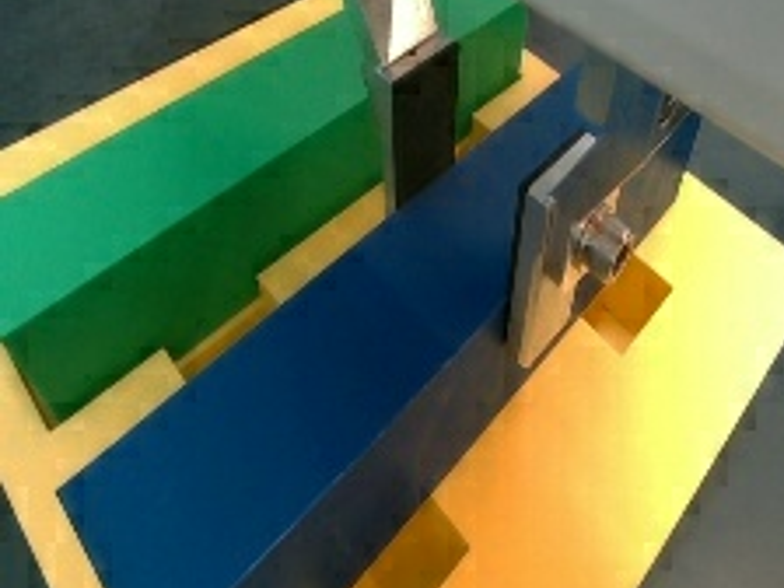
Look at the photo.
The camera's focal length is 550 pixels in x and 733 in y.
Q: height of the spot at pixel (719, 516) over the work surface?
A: 0.0 cm
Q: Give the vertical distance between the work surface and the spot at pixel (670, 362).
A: 5.3 cm
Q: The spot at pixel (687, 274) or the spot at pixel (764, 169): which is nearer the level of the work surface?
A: the spot at pixel (764, 169)
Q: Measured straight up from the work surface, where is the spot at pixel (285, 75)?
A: 7.9 cm
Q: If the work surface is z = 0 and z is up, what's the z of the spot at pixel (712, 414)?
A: 5.3 cm
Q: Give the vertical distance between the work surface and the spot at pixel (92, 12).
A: 2.8 cm
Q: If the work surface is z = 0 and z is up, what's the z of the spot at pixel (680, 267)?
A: 5.3 cm
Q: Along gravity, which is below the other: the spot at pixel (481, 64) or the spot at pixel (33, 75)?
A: the spot at pixel (33, 75)
